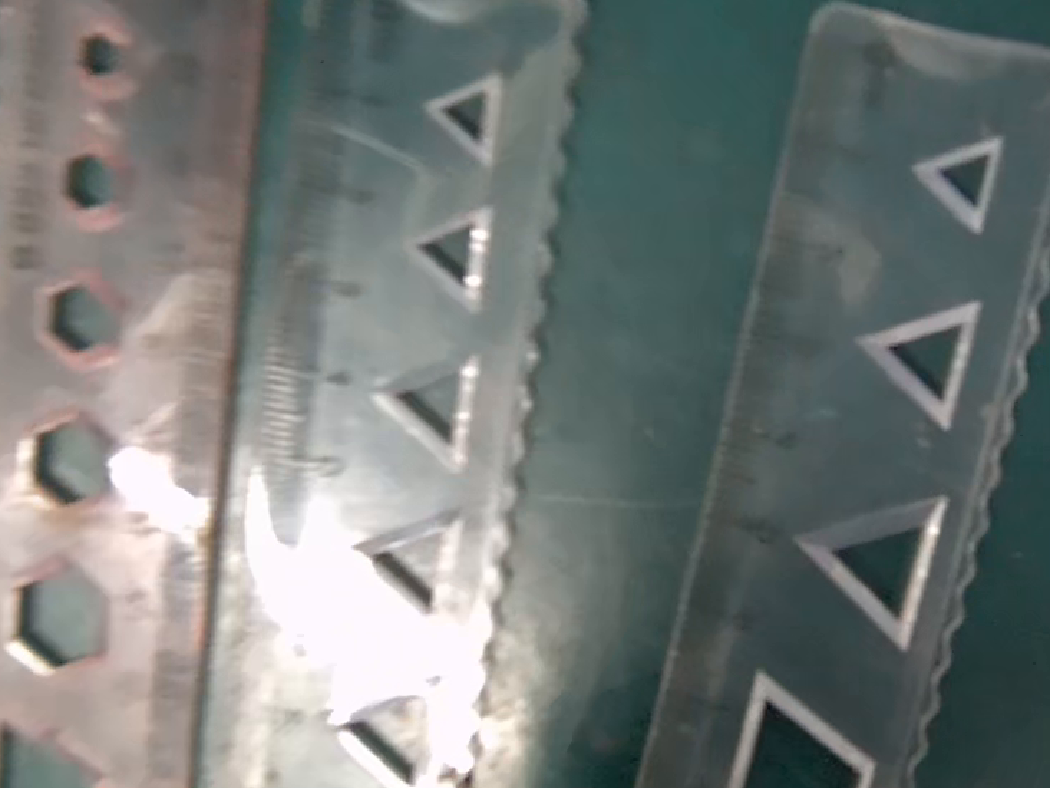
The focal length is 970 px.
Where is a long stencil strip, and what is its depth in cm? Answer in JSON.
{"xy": [940, 127], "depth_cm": 10.9}
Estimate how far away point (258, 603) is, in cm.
12.0
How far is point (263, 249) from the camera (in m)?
0.116
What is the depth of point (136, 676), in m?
0.122
